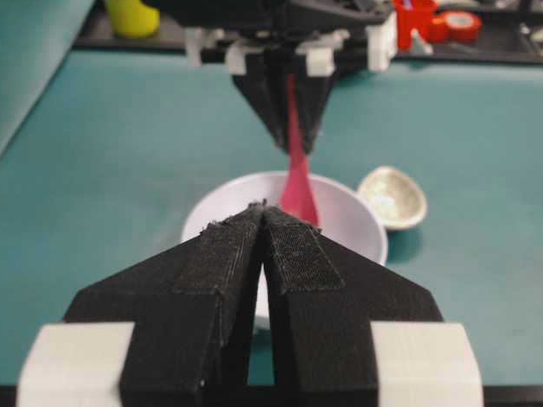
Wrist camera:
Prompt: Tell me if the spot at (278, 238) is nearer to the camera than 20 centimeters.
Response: Yes

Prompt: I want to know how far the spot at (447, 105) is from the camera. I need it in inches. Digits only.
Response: 24.9

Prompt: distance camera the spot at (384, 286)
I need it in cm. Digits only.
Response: 6.4

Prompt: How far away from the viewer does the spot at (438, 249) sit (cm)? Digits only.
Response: 46.2

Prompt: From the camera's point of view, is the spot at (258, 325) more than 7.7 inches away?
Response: Yes

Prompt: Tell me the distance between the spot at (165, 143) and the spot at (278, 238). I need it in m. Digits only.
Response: 0.504

